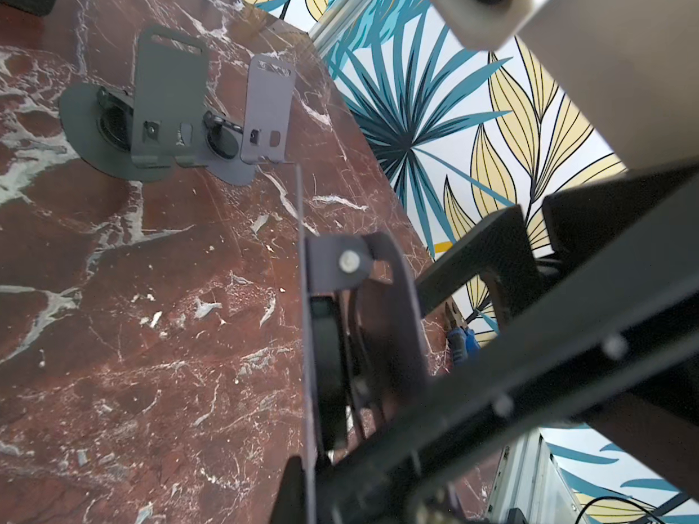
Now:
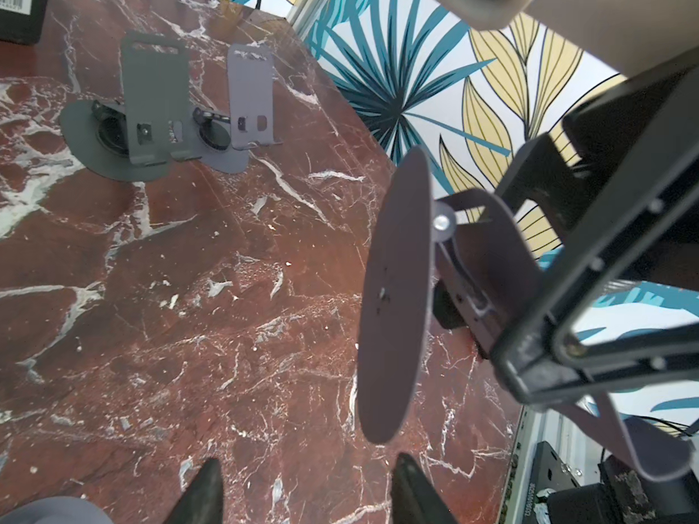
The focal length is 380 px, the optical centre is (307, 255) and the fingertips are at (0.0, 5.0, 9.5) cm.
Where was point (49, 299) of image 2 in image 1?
[16, 302]
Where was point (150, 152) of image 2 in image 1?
[153, 153]
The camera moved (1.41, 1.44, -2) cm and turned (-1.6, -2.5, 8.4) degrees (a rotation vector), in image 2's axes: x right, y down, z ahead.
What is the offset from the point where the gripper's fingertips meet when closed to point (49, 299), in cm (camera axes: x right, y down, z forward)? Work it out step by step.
Match in image 1: (16, 302)
Lens distortion: small
Without the rotation = (16, 302) rotated by (1.6, 2.5, -8.4) degrees = (51, 329)
Disparity in y = 329 − 299 = 30 px
Pixels from centre = 329 − 255 = 74 px
Depth = (focal length × move down − pixels from centre × move ahead) / disparity = (380 × 1.44 − 74 × (-2)) / 30 = (547.2 − (-148)) / 30 = 695.2 / 30 = 23.2 cm
Right of the camera ≈ -15.8 cm
Down from the camera ≈ 2.5 cm
Offset = (right, down, depth) − fingertips = (-15.8, 2.5, 23.2) − (0.0, 5.0, 9.5) = (-15.8, -2.5, 13.7) cm
If I closed now, would that point be between the fingertips? no
